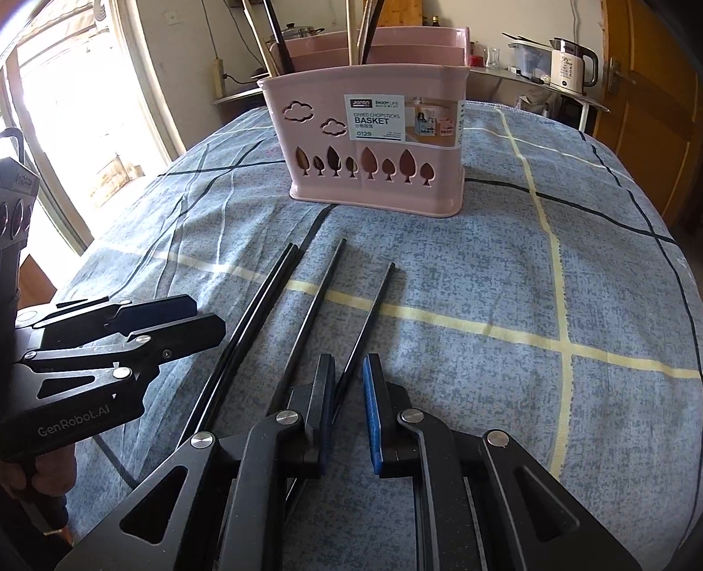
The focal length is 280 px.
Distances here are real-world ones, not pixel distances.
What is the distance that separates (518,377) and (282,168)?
0.908ft

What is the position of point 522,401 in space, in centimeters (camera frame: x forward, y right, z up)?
(10.2, 7.9, -5.3)

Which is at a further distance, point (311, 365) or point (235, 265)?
point (235, 265)

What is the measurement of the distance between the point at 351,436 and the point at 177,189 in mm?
359

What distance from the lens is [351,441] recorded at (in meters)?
0.106

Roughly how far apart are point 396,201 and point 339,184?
0.047m

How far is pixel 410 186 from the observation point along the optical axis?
18.9cm

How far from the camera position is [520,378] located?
0.358 ft

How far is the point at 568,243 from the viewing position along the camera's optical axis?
15.8 cm

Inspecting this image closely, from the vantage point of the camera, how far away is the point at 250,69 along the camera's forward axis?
47.34 inches

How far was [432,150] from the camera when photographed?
16.0cm

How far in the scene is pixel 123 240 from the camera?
25.1 centimetres

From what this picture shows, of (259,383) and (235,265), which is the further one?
(235,265)

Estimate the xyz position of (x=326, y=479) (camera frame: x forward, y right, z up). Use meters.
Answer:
(0.096, -0.010, -0.082)

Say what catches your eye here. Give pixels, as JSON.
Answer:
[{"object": "kettle", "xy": [569, 66]}]

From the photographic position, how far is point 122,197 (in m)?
2.423

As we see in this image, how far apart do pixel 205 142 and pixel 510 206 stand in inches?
20.15

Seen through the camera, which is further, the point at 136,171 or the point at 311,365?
the point at 136,171
